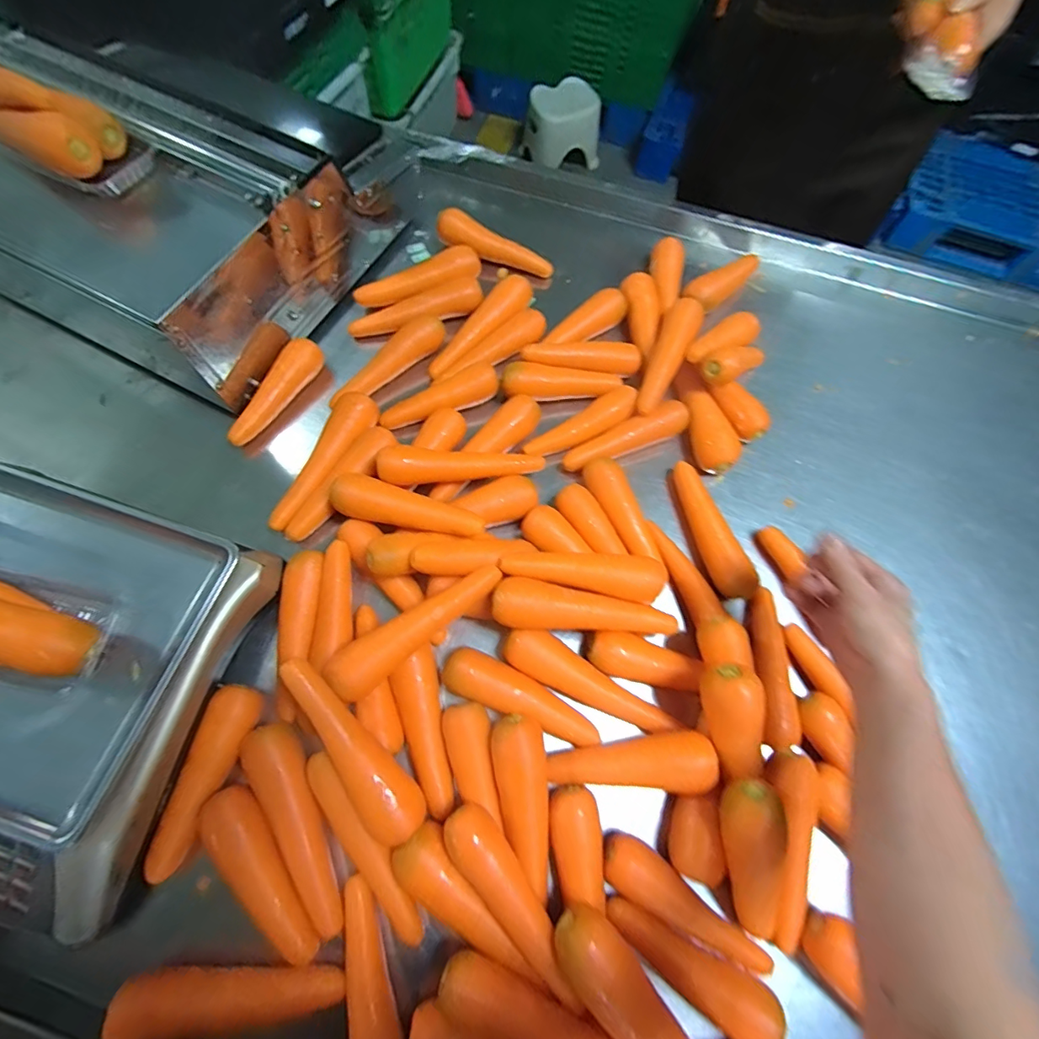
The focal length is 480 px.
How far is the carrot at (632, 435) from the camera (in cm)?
59.8
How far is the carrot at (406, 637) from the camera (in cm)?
47.3
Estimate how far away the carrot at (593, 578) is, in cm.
50.0
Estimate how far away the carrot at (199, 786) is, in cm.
43.8
